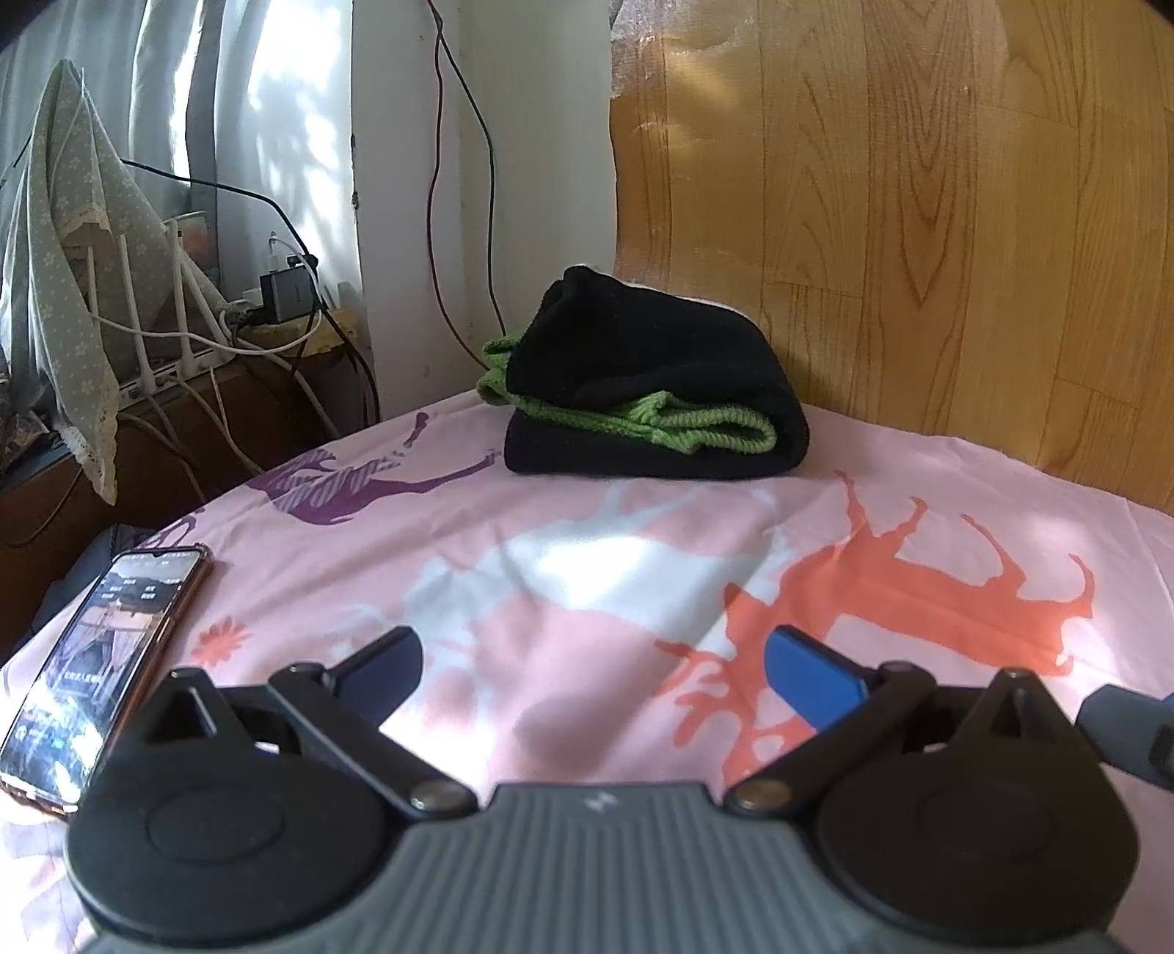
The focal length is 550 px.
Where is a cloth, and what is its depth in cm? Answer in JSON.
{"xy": [679, 385], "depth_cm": 30.3}
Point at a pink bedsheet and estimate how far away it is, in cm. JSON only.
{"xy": [593, 624], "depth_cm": 20.1}
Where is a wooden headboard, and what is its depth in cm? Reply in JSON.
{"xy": [931, 194], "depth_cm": 31.1}
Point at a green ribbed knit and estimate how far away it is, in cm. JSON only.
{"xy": [662, 419], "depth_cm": 29.7}
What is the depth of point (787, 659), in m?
0.123
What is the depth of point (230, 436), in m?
0.412
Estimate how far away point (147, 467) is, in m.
0.358
